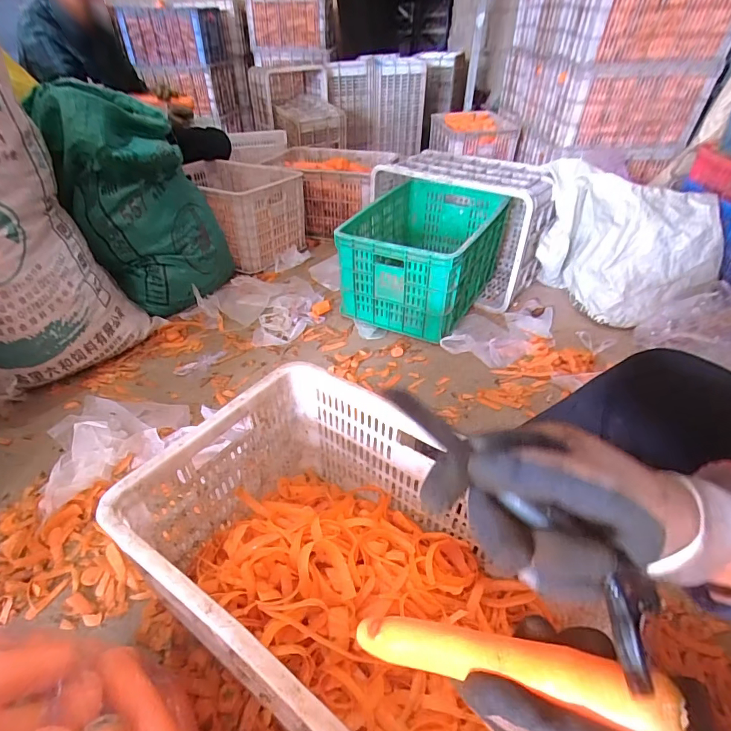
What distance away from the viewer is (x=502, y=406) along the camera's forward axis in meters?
0.990

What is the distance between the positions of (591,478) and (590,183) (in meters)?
1.231

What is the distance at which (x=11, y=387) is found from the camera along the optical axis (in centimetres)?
91.6

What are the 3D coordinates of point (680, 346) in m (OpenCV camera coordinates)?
(0.756, -0.040, 1.076)

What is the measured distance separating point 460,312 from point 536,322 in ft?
0.701

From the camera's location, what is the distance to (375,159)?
1.889 meters

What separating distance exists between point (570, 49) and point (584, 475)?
200.8 centimetres

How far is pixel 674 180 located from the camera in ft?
4.696

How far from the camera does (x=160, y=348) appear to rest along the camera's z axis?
3.795 ft

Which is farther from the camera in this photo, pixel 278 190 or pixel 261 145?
pixel 261 145

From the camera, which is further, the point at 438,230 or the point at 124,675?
the point at 438,230

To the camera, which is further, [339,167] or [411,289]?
[339,167]

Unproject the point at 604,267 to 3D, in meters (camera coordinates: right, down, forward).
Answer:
(0.645, -0.260, 1.213)

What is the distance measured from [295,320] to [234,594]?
2.834 feet

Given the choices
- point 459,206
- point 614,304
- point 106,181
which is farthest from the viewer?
point 459,206

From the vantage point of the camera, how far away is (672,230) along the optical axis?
3.771 ft

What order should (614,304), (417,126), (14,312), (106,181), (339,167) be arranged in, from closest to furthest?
1. (14,312)
2. (106,181)
3. (614,304)
4. (339,167)
5. (417,126)

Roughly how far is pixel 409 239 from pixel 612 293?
0.650 meters

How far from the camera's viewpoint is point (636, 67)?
1621 mm

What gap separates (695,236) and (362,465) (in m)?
1.068

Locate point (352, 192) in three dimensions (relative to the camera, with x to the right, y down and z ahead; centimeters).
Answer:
(-5.7, -65.1, 165.5)

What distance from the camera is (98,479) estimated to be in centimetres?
75.4

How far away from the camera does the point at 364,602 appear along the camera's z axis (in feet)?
1.816
